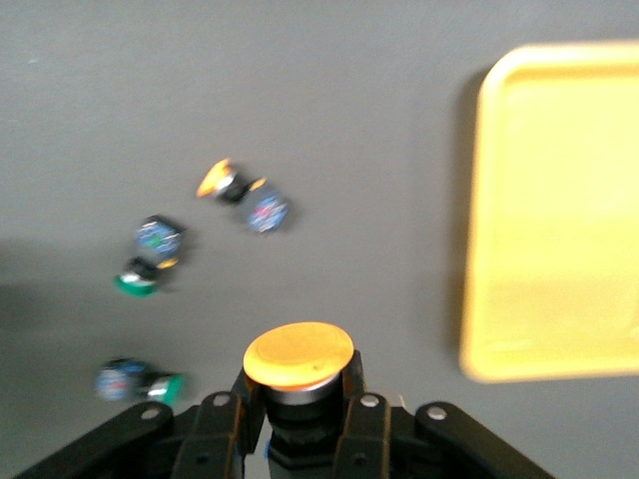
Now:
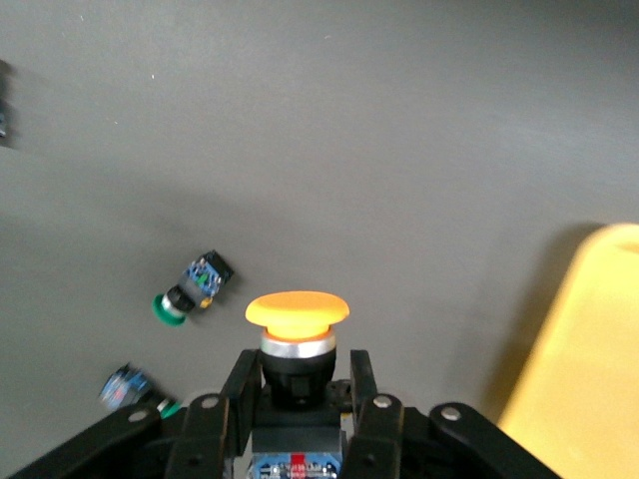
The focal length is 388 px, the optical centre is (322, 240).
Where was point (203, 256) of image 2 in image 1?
[148, 220]
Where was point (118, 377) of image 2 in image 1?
[110, 370]
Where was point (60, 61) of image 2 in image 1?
out of view
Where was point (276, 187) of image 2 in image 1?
[193, 130]
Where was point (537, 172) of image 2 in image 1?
[422, 35]
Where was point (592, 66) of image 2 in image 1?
out of view
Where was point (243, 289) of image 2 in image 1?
[200, 242]
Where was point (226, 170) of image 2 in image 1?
[140, 130]
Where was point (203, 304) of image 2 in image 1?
[165, 266]
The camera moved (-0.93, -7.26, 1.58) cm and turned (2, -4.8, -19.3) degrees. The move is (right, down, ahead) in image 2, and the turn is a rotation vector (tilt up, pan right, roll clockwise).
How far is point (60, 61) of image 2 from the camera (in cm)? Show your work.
Same point in image 1: out of view, so can't triangulate
Depth ~ 36.8 cm
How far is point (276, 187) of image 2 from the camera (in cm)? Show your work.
Same point in image 1: (193, 130)
Lens distortion: small
Without the rotation = (193, 130) rotated by (-2, 4.8, 19.3) degrees = (268, 116)
Shift in y = 116 - 187 = -71 px
Pixels from centre = 116 - 240 = -124 px
Depth = (focal length * move down - pixels from centre * move ahead) / shift = (388 * (-7.26) - (-124) * 1.58) / (-71) = (-2816.88 - (-195.92)) / (-71) = -2620.96 / (-71) = 36.9 cm
